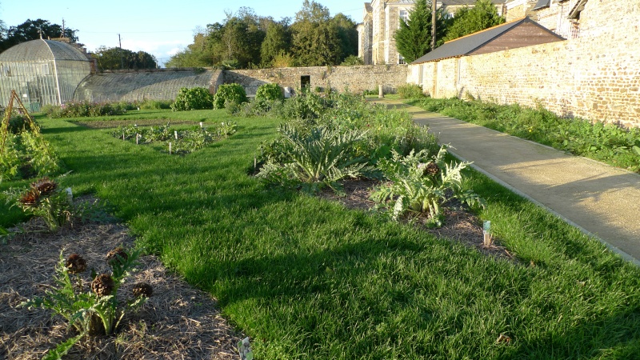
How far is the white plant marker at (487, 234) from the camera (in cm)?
357.5
